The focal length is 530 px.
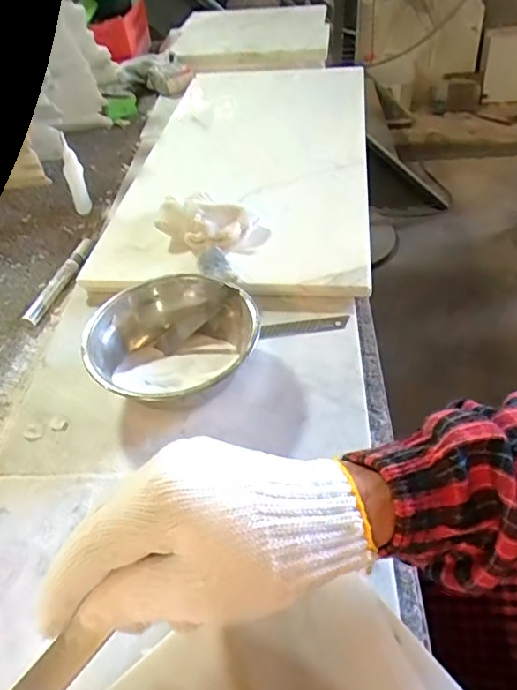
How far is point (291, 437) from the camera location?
0.431 m

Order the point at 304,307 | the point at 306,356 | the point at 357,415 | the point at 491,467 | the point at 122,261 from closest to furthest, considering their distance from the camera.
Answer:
1. the point at 491,467
2. the point at 357,415
3. the point at 306,356
4. the point at 304,307
5. the point at 122,261

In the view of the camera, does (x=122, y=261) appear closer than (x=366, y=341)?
No

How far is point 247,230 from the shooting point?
1.916 feet

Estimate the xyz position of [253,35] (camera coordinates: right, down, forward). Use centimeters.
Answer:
(-1.3, -80.2, 137.1)

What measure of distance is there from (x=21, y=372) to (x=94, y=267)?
14.8 centimetres

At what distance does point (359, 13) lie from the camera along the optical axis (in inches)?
73.21

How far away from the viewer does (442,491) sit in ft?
0.760

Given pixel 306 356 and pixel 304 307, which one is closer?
pixel 306 356

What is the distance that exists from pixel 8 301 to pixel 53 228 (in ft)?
0.499

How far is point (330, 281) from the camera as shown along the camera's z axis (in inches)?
21.22

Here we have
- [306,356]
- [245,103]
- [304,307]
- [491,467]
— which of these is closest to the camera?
[491,467]

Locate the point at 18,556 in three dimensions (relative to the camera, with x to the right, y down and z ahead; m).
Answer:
(-0.169, 0.149, 0.372)

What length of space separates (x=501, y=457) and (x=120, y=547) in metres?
0.168

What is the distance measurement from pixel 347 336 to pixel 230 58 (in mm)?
809

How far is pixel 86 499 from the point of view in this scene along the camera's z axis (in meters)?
0.399

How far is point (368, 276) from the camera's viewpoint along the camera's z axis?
0.529m

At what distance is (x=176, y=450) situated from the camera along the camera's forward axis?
24.3 centimetres

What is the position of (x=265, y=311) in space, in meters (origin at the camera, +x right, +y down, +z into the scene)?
(0.008, -0.034, 0.535)

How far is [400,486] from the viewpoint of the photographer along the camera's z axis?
23.0 cm

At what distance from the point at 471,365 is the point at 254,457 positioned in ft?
4.628

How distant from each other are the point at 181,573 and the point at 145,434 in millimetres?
237
